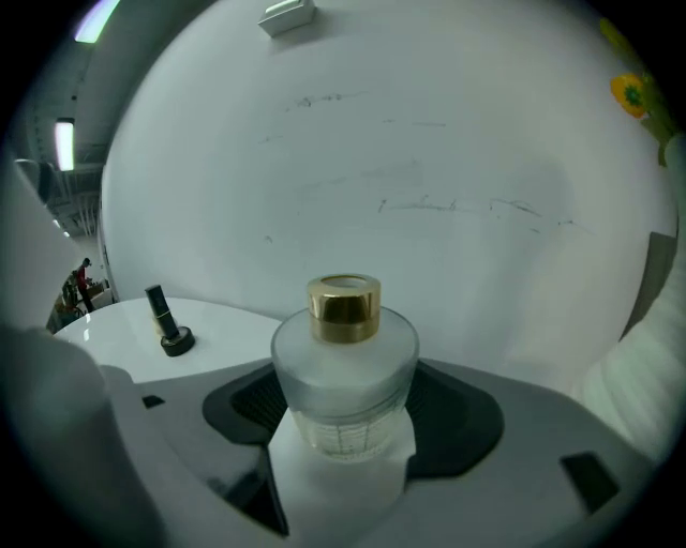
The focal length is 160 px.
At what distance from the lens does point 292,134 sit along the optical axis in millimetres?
164

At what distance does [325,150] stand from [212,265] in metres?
0.284

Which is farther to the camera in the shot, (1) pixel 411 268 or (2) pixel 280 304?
(2) pixel 280 304

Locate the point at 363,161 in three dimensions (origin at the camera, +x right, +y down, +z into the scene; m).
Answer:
(0.021, -0.131, 0.159)

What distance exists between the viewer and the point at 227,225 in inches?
8.96

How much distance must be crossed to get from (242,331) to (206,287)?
0.161 m

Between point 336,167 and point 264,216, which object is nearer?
point 336,167

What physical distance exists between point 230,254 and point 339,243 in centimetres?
19.4

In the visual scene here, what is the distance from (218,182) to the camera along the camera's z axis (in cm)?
20.9

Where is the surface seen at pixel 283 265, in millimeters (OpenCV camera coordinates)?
(-88, -16, 224)

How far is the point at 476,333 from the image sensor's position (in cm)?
18.5

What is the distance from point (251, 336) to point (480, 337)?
33.7 centimetres

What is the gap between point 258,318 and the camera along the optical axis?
0.241m

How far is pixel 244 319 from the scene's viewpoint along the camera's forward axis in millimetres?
241

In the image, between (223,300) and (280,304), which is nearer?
(280,304)

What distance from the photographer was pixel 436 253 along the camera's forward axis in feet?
0.562

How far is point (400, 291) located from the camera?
7.69 inches
